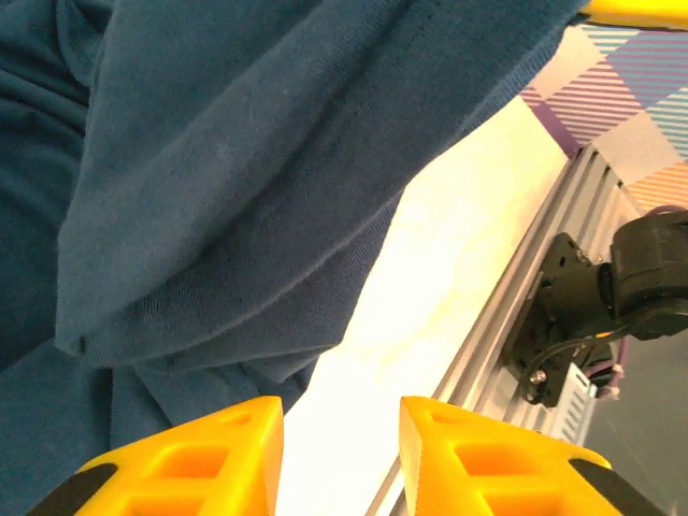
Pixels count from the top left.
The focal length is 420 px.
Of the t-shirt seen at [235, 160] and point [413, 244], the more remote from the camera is point [413, 244].
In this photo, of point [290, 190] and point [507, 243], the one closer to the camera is point [290, 190].
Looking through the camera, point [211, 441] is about 2.8 inches away.
